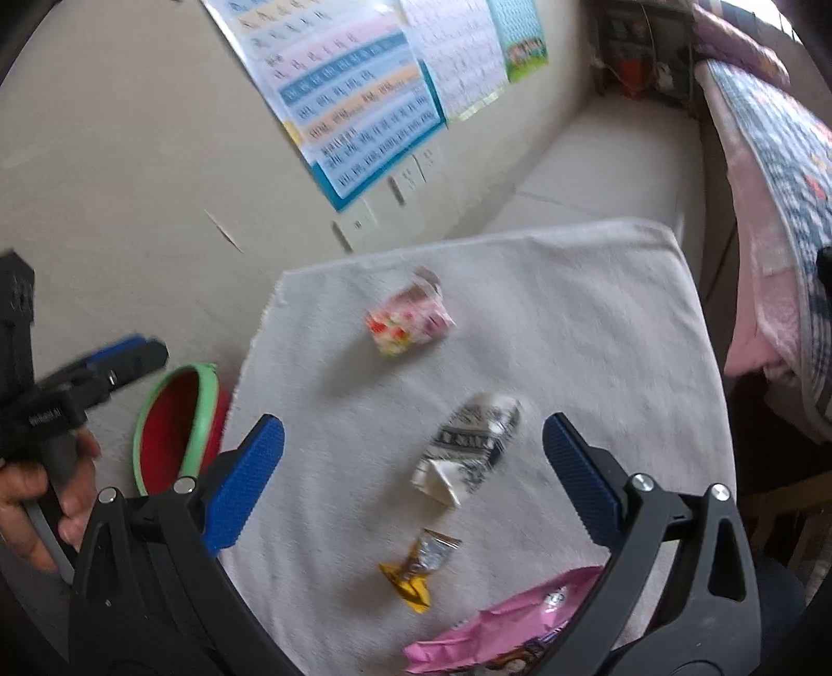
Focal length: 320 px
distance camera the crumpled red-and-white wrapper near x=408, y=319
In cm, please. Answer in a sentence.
The crumpled red-and-white wrapper near x=408, y=319 lies at roughly 29.5 centimetres from the camera.
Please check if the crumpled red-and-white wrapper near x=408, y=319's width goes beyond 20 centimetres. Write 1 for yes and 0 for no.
0
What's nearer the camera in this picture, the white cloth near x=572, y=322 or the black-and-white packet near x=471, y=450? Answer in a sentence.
Of the white cloth near x=572, y=322 and the black-and-white packet near x=471, y=450, the lower depth value goes to the black-and-white packet.
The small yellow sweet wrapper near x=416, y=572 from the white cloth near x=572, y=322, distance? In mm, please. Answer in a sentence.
The distance from the small yellow sweet wrapper near x=416, y=572 to the white cloth near x=572, y=322 is 250 millimetres.
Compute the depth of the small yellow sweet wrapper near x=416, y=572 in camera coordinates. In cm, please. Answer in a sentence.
The range from the camera to the small yellow sweet wrapper near x=416, y=572 is 17.2 centimetres.
